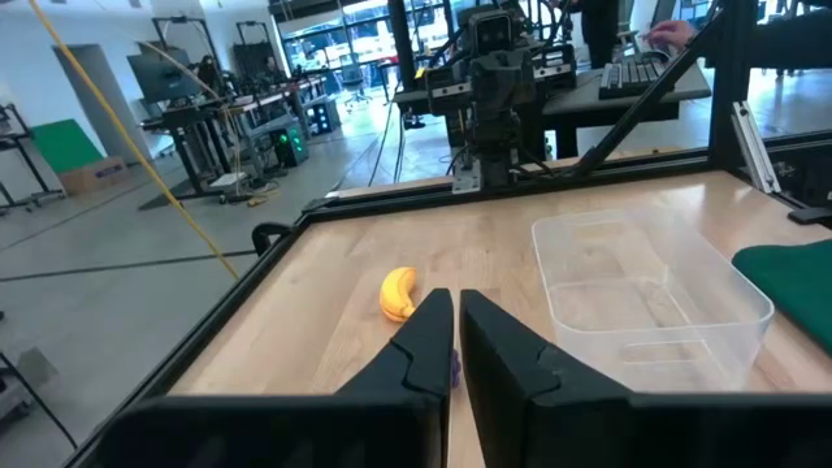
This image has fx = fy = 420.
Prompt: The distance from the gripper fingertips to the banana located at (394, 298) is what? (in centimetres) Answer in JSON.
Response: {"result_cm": 36.3}

